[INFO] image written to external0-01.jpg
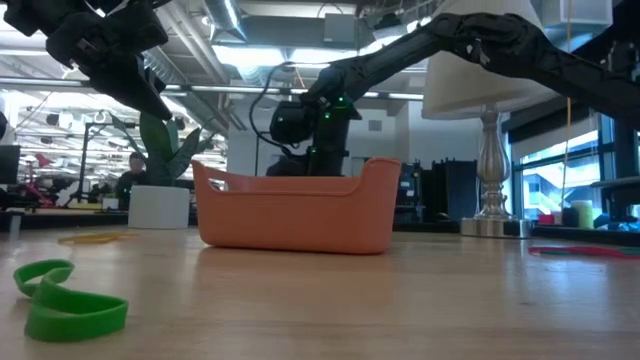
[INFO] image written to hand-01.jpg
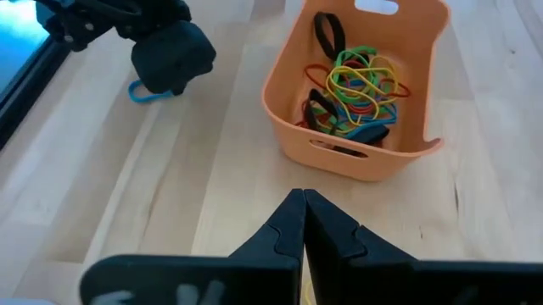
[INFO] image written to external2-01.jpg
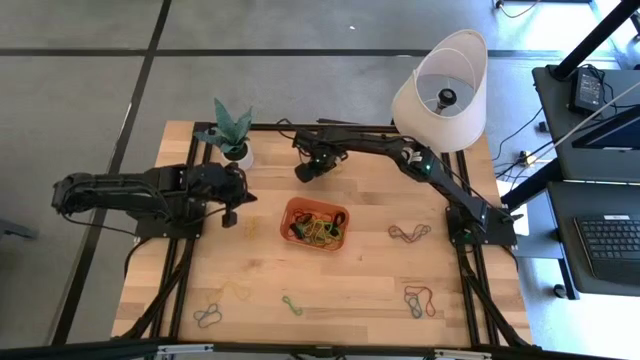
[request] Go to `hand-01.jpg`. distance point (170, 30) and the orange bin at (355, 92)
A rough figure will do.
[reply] ~0.19 m
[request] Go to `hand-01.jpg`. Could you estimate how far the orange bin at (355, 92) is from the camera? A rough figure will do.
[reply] ~0.29 m
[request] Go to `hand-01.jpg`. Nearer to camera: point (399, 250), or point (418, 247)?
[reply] point (399, 250)
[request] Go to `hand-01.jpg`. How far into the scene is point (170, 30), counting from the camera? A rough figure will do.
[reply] ~0.25 m
